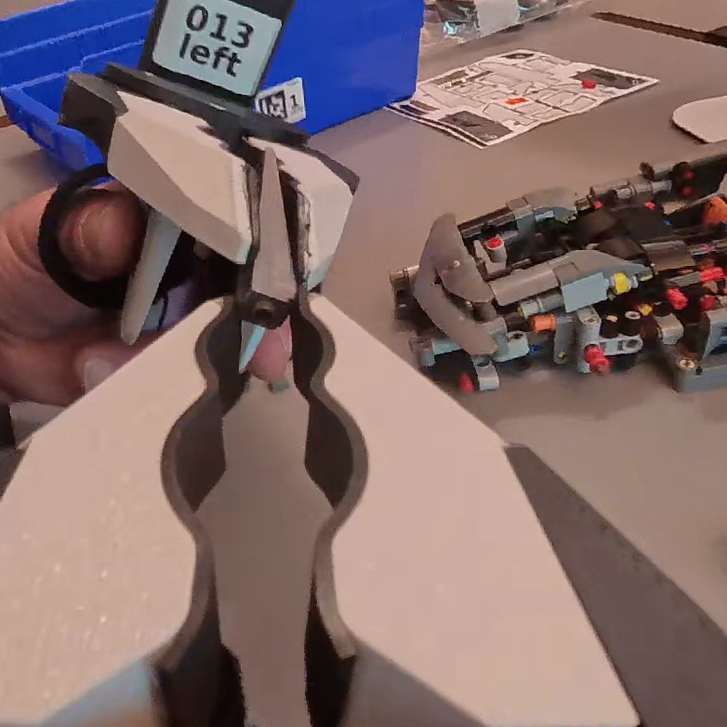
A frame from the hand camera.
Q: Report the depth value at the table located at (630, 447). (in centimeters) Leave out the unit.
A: 29.2
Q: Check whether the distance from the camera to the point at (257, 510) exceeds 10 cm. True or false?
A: true
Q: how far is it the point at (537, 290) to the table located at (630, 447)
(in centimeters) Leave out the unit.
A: 6.8
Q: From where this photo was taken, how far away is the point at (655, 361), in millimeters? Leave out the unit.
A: 329
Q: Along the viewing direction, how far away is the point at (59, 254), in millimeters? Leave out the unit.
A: 209
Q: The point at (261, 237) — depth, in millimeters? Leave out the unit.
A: 146
